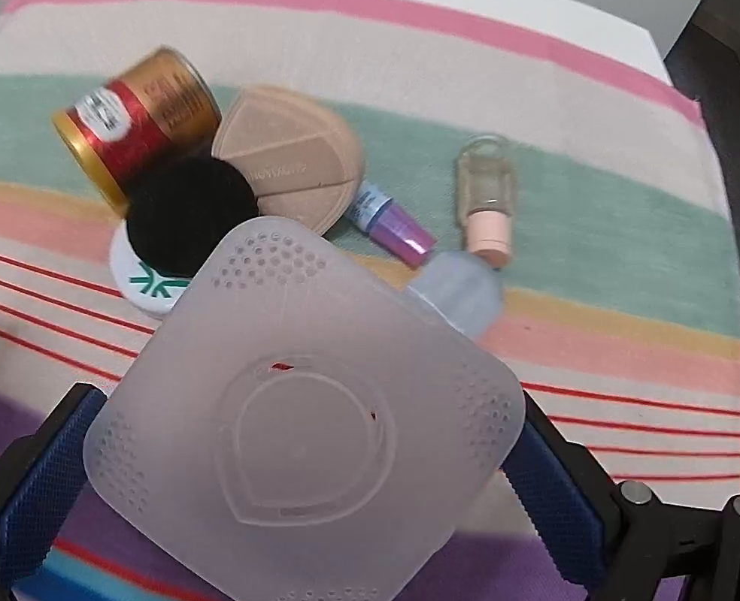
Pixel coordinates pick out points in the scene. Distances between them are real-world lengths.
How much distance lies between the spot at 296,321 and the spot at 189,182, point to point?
Just about 11.0 centimetres.
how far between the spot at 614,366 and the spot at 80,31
Just about 38.8 centimetres.
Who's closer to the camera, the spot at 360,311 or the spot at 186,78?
Pretty sure it's the spot at 360,311.
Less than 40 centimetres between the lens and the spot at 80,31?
yes
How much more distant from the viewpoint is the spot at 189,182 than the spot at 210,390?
Close to 8.1 centimetres.
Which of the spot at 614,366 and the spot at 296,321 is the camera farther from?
My answer is the spot at 614,366.
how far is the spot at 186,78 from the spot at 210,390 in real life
Close to 14.4 centimetres.
